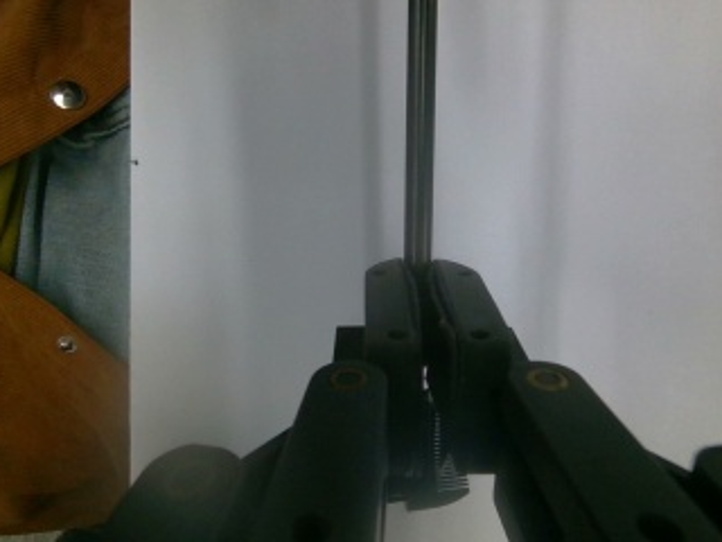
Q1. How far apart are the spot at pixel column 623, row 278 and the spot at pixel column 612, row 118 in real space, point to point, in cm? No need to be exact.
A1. 5 cm

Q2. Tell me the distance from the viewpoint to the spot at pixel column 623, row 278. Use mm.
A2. 157 mm

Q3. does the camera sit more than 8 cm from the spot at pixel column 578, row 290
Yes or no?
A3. yes

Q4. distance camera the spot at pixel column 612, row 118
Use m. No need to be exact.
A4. 0.15 m

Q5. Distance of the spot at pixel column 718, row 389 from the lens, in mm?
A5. 154 mm

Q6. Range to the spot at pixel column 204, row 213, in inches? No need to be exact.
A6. 7 in

